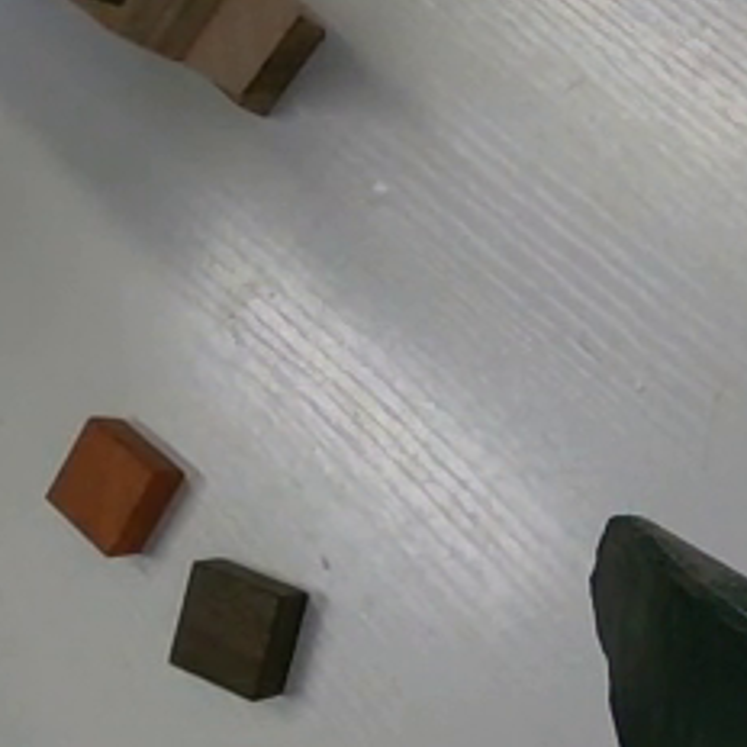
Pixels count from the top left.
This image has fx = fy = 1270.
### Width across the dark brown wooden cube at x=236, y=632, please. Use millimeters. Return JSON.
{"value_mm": 32}

